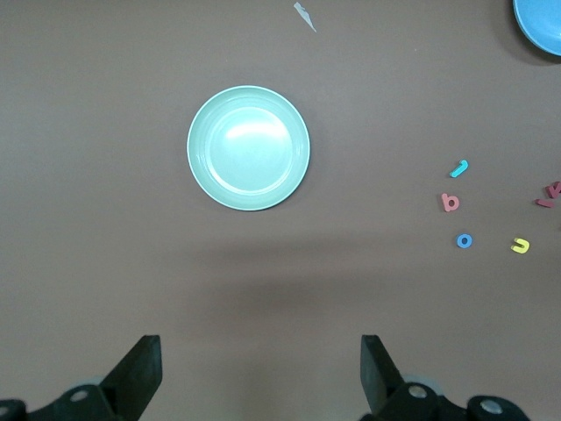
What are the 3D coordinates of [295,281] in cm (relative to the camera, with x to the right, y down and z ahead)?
(2.2, 11.7, 59.7)

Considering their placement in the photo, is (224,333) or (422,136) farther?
(224,333)

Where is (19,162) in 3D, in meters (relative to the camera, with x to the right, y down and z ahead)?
(-0.451, -0.088, 0.576)

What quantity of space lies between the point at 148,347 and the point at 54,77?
1.960ft

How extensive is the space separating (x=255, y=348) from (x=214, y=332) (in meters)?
0.080

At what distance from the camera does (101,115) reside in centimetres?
56.3

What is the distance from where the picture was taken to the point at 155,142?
56.7cm

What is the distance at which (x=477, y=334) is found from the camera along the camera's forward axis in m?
0.606

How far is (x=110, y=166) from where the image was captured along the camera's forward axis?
57.4 cm

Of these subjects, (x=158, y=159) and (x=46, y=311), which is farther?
(x=46, y=311)

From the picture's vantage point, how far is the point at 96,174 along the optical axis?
22.72 inches

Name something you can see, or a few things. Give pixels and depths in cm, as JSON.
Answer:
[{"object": "green plate", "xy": [247, 148], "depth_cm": 56.2}]

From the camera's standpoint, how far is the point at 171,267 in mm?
598

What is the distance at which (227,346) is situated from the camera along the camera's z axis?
2.026ft

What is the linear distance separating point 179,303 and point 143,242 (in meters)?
0.125

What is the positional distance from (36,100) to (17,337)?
42.9 cm

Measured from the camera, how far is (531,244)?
0.581 metres
